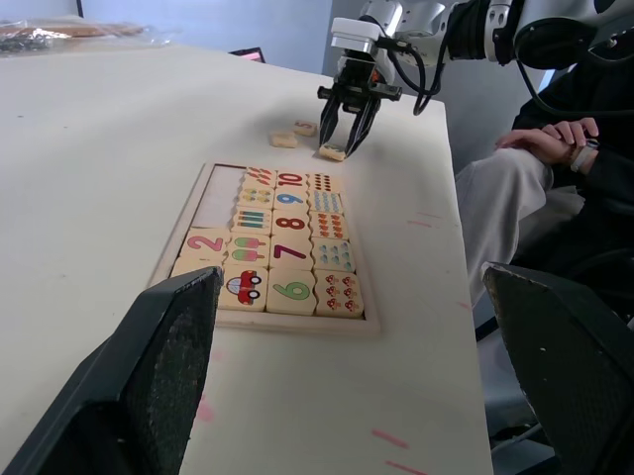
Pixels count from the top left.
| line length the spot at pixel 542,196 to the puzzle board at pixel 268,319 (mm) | 880 |
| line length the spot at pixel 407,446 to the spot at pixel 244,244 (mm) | 151 |
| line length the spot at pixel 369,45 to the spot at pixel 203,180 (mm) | 220 |
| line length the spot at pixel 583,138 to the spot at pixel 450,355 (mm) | 842 |
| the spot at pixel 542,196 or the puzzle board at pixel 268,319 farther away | spot at pixel 542,196 |
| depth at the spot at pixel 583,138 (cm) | 83 |
